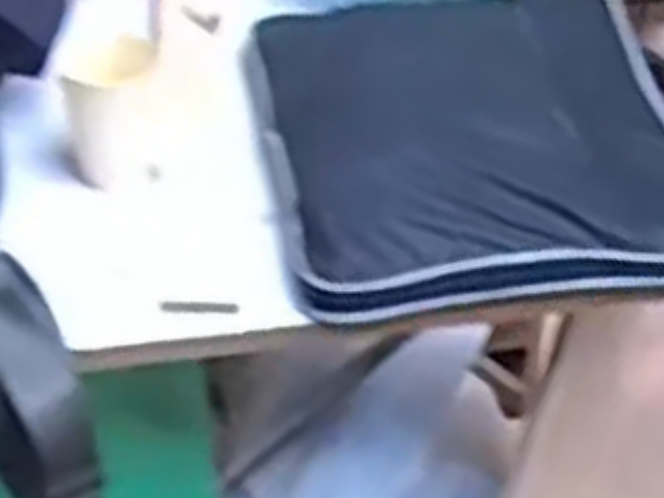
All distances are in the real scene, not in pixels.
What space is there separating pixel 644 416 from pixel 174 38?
1.584 feet

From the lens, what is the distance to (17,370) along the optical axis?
98.1 centimetres

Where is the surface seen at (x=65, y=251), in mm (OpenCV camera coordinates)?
(-176, 2, 1067)

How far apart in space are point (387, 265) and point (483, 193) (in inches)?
4.26

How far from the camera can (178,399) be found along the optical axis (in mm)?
1182

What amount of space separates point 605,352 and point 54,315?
43.0cm

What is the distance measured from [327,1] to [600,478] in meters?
0.43

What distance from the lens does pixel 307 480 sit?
1.45 m

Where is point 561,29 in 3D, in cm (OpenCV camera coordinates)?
(18.1, -17.3, 124.6)

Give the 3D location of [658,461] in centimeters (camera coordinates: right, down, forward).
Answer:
(26.5, 17.3, 126.6)

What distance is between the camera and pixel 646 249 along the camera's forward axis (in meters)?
1.03

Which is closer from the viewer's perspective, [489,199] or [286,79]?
[489,199]

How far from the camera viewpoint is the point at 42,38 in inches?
45.63

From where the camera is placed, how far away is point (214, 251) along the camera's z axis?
1061mm

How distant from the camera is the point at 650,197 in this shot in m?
1.06

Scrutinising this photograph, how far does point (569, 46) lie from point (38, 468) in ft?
1.69

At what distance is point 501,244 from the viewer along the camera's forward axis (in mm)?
1031

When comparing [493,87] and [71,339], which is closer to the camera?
[71,339]

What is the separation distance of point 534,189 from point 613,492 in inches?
11.92

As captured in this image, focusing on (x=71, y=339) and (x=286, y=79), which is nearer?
(x=71, y=339)

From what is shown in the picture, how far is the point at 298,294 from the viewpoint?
40.04 inches
